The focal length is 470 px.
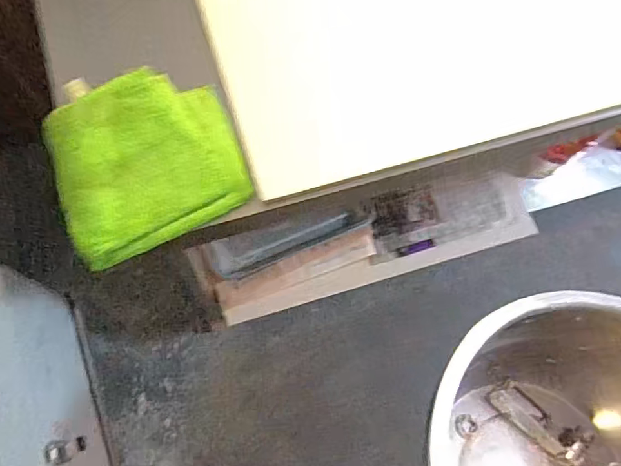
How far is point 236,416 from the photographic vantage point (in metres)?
1.296

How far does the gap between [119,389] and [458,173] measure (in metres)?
1.102

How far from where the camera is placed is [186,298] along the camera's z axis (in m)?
1.355

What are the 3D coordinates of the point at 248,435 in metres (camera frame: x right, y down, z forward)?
(-0.176, 0.574, 1.286)

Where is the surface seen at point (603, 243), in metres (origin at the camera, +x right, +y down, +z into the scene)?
(0.953, 0.039, 1.593)

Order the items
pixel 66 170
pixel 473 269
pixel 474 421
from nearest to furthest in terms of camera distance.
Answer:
pixel 66 170
pixel 474 421
pixel 473 269

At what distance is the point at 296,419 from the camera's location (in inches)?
51.62

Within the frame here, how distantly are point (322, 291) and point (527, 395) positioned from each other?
22.93 inches

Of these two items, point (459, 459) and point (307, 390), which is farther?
point (307, 390)

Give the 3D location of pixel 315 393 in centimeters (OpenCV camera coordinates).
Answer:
(1.2, 46.6, 133.7)

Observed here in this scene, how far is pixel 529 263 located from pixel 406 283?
44.8cm

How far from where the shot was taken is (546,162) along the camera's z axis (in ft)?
3.953

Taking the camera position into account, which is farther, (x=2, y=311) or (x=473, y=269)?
(x=473, y=269)

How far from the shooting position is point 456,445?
60.2 cm

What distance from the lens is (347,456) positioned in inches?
49.93

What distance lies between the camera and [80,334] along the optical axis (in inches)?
39.41

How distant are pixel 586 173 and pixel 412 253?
0.569m

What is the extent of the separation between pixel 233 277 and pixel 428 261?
501 mm

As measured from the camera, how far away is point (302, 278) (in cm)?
115.5

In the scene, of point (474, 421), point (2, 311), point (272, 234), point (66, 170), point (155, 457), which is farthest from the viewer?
point (155, 457)

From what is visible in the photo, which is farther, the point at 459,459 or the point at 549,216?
the point at 549,216

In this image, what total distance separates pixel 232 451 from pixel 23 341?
726 millimetres

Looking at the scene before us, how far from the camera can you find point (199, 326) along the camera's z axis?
52.81 inches
